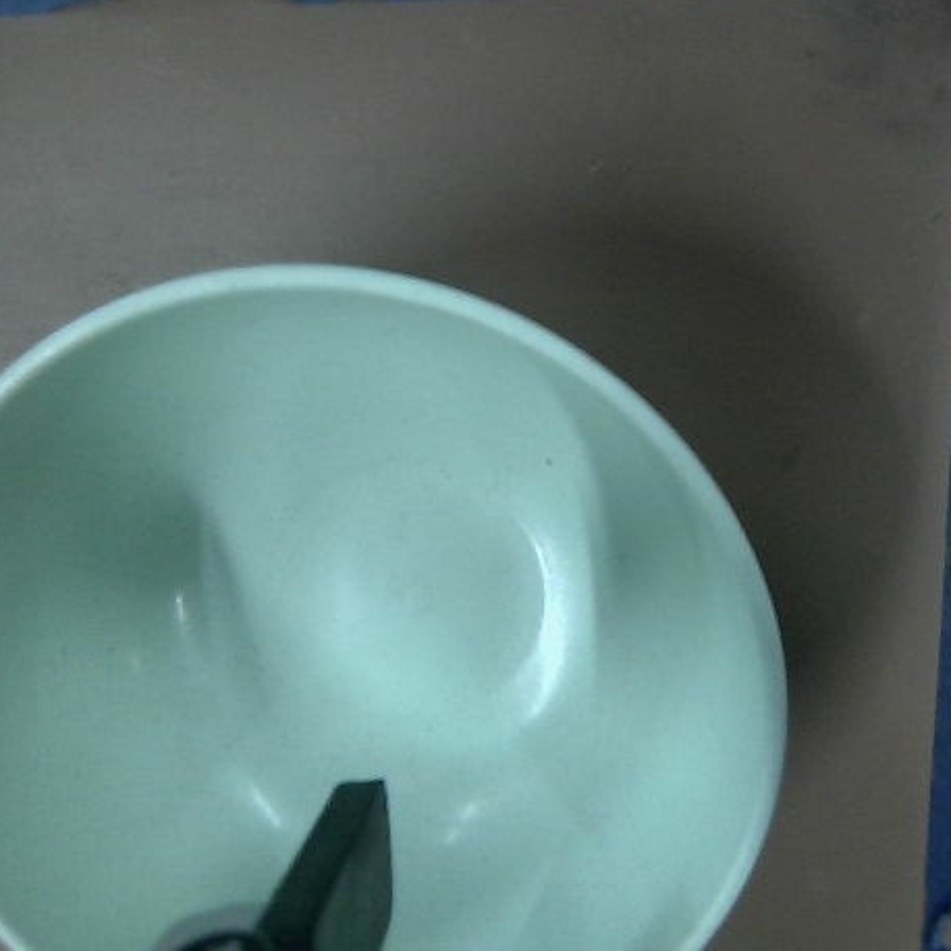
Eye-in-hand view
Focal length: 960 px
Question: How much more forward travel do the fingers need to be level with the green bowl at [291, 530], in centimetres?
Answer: 3.2 cm from the fingertips.

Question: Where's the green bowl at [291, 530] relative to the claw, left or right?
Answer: Confirmed: left.

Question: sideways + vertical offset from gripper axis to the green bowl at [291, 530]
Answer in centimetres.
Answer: Move 7.4 cm left and 4.1 cm up.

